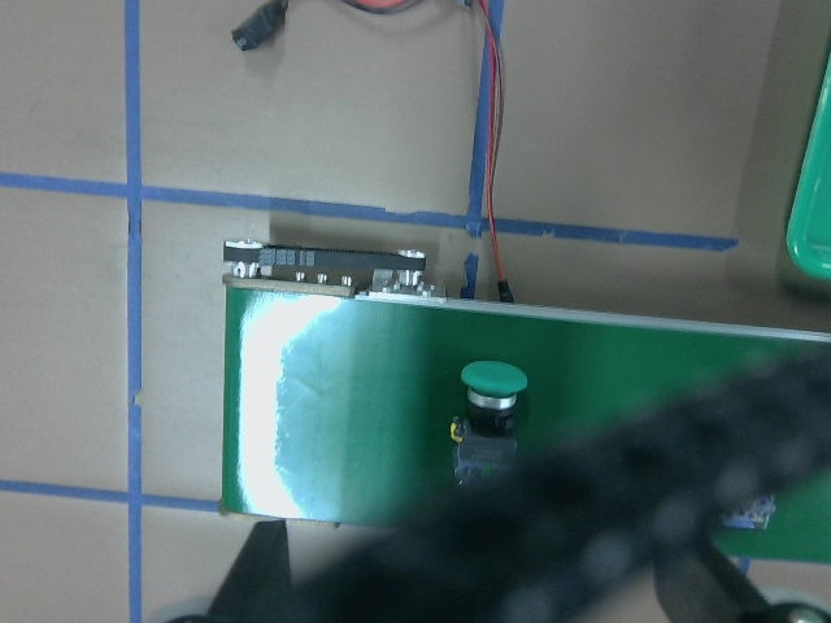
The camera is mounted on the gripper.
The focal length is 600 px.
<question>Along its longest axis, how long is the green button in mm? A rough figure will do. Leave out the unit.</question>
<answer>39</answer>
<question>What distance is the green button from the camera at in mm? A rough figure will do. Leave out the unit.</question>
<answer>354</answer>
